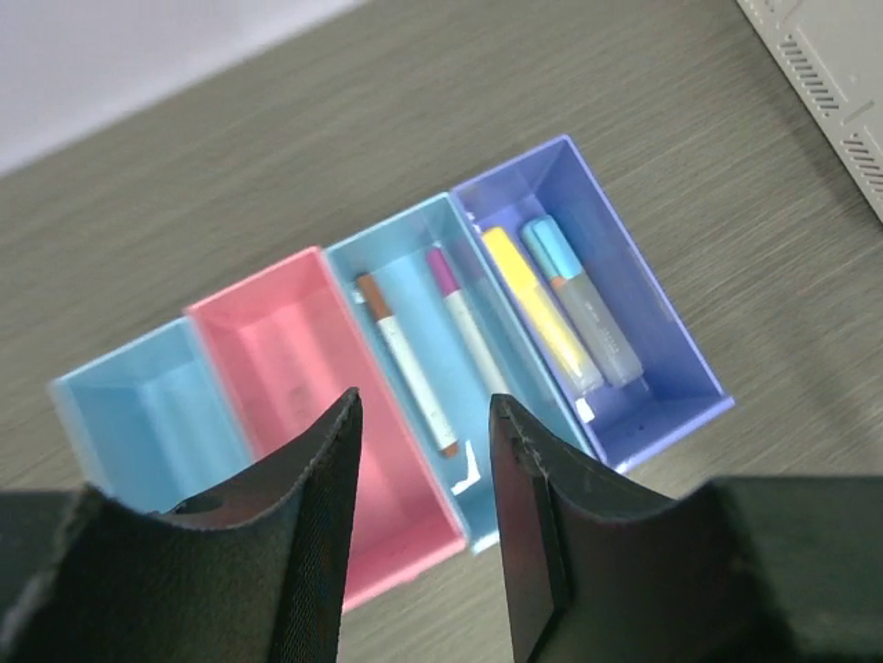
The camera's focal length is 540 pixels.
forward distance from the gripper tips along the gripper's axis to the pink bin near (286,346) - 130 mm
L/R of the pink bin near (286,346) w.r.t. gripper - left
